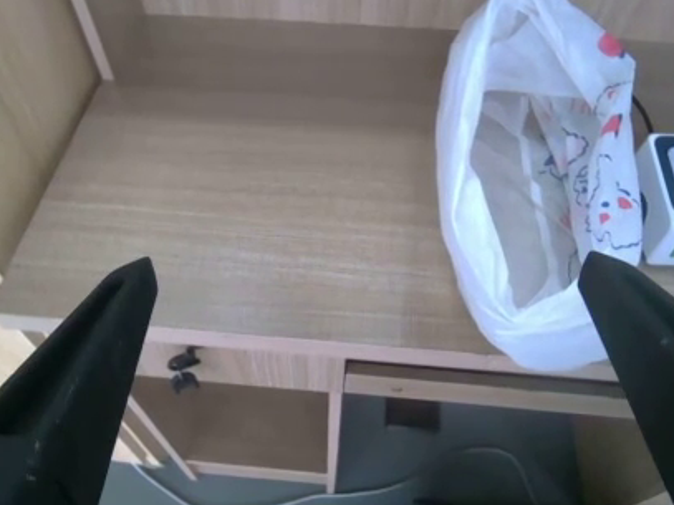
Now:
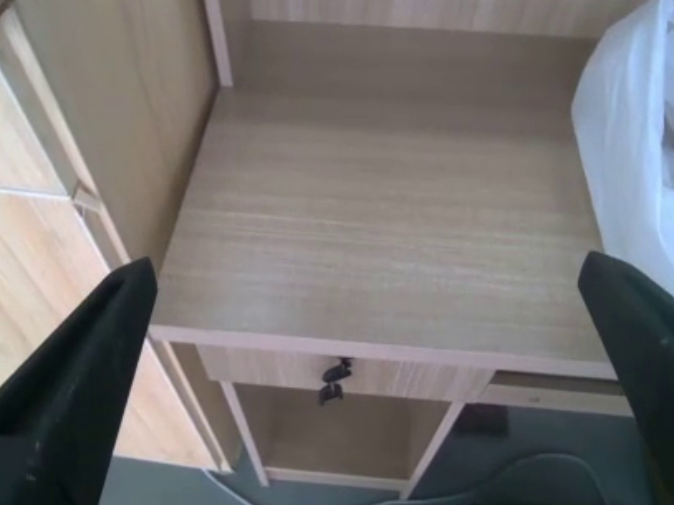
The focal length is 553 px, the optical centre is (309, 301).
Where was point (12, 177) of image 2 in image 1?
out of view
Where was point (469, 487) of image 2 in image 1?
[396, 481]
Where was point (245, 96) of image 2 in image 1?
[123, 90]
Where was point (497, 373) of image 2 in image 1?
[347, 362]
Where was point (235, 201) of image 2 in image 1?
[95, 192]
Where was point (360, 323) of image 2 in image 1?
[195, 311]
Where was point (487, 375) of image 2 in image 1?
[338, 364]
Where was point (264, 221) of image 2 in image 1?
[119, 211]
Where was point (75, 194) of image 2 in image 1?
out of view
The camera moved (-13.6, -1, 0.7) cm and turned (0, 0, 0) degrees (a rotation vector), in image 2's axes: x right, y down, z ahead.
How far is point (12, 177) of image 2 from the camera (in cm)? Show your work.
In image 1: out of view, so can't triangulate
Depth by eye ~ 38.3 cm
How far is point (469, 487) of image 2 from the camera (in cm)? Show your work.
In image 1: (396, 481)
Lens distortion: small
Corrected for the turn = (396, 481) rotated by (0, 0, 0) degrees = (396, 481)
Disparity in x = 396 - 469 = -73 px
Pixels from centre = 396 - 309 = 87 px
Depth = (focal length * move right - pixels from centre * move ahead) / disparity = (553 * (-13.6) - 87 * 0.7) / (-73) = (-7520.8 - 60.9) / (-73) = -7581.7 / (-73) = 103.9 cm
